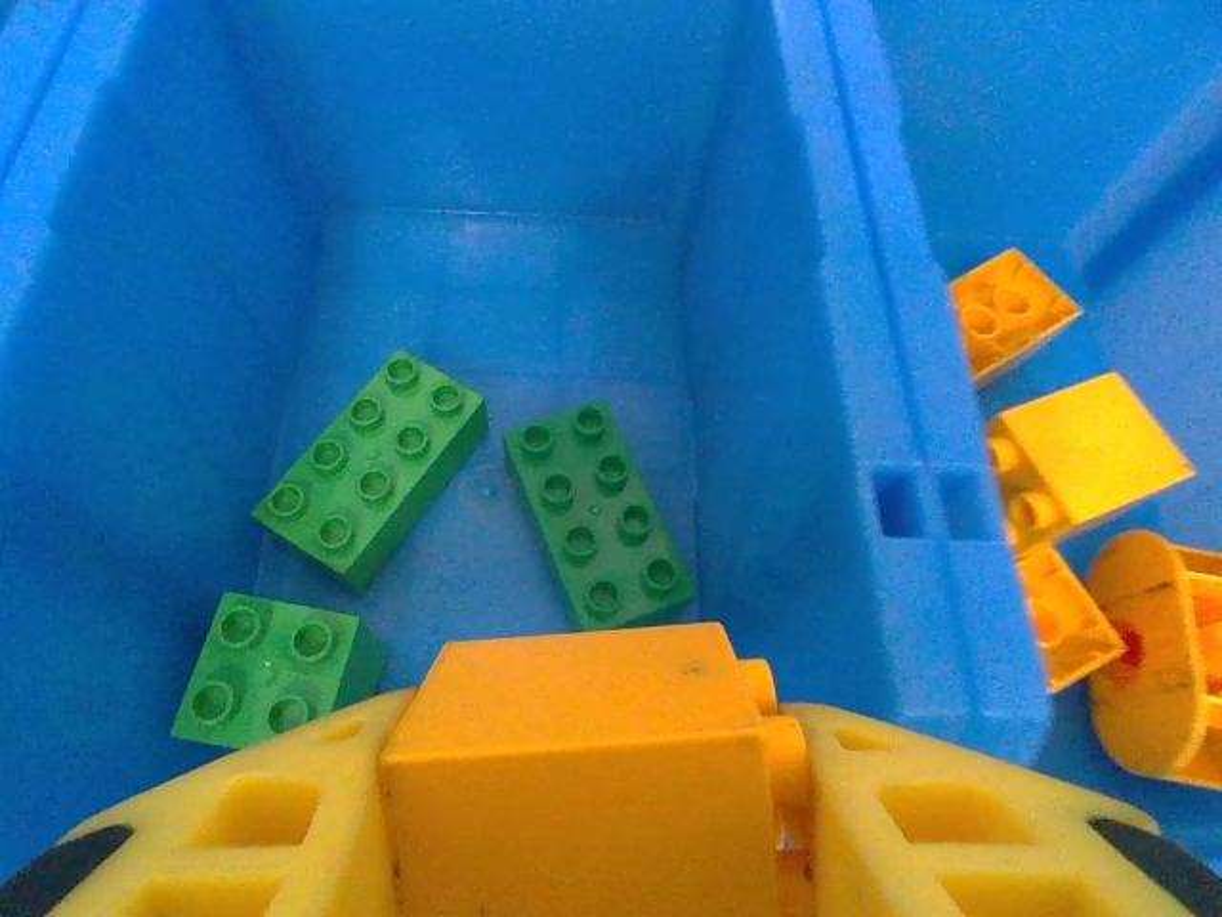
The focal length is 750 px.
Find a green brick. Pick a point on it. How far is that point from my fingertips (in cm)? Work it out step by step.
Where the fingertips would meet: at (606, 744), depth: about 9.3 cm
Green brick: at (354, 495), depth: about 20.1 cm
Ahead = object depth - fingertip depth = 20.1 - 9.3 = 10.8 cm
Right of the fingertips: about -6.7 cm
Down from the fingertips: about -2.6 cm
Distance = sqrt(ahead^2 + right^2 + down^2) = sqrt(10.8^2 + (-6.7)^2 + (-2.6)^2) = 13.0 cm
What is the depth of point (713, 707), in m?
0.076
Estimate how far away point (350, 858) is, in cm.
6.1
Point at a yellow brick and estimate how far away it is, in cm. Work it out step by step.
Pixel: (1079, 453)
Edges: (1057, 392), (1108, 516)
Size in the image = sqrt((1108 - 1057)^2 + (516 - 392)^2) = 134 px
True size: about 3.3 cm
Depth = focal length * true size / size in the image = 750 * 3.3 / 134 = 18.5 cm
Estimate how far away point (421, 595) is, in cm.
21.0
